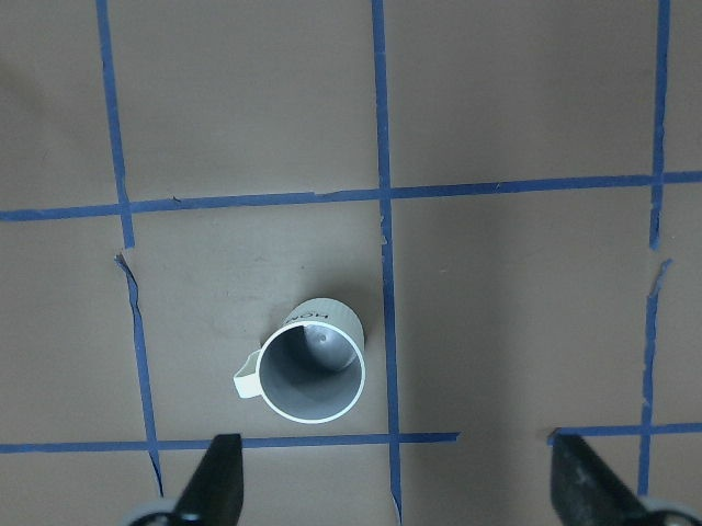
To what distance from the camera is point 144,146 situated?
46.1cm

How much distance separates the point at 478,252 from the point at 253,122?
0.233 meters

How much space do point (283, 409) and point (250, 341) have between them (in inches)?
4.17

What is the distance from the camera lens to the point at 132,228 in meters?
0.475

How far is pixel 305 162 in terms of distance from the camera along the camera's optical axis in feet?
1.507

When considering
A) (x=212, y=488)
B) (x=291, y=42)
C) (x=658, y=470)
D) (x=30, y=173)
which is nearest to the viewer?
(x=212, y=488)

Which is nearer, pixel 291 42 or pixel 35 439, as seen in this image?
pixel 291 42

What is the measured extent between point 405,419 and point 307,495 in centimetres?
12.9

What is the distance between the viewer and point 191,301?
487mm

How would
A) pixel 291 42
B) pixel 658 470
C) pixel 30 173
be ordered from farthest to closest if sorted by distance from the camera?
pixel 658 470
pixel 30 173
pixel 291 42

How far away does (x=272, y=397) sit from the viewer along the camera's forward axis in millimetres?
407

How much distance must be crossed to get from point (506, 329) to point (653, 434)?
181 millimetres

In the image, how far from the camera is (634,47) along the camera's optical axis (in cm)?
43.2

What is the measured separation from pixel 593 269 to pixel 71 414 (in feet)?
1.720

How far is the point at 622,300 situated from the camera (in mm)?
472

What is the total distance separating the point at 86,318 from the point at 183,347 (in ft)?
0.320

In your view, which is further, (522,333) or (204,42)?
(522,333)

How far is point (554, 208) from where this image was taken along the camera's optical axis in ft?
1.507

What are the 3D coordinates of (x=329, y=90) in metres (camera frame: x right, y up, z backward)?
(-0.027, 0.150, -0.447)

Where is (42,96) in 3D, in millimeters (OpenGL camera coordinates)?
(-283, 148, -455)

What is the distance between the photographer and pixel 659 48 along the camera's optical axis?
1.415 ft

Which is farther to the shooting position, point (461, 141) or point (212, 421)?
point (212, 421)

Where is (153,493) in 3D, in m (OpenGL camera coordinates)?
(-0.212, -0.237, -0.525)
